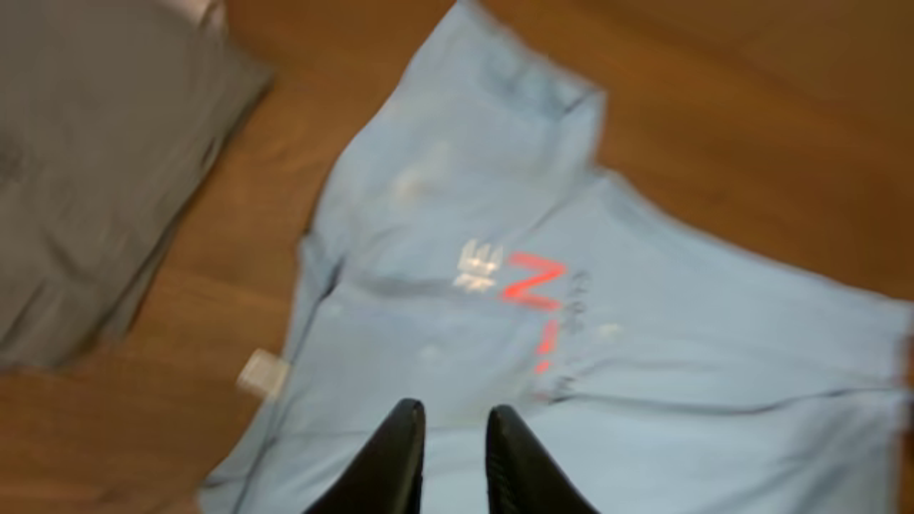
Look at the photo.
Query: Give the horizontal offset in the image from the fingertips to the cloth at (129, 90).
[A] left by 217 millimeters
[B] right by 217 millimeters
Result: [A] left by 217 millimeters
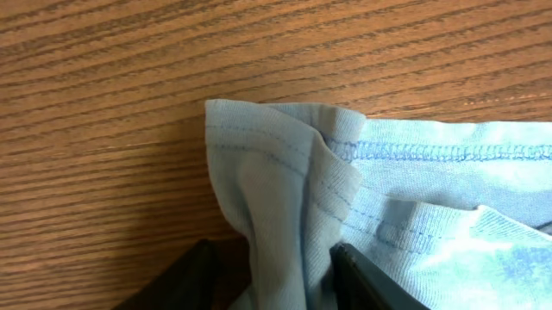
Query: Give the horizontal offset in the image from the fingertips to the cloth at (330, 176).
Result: right by 19 millimeters
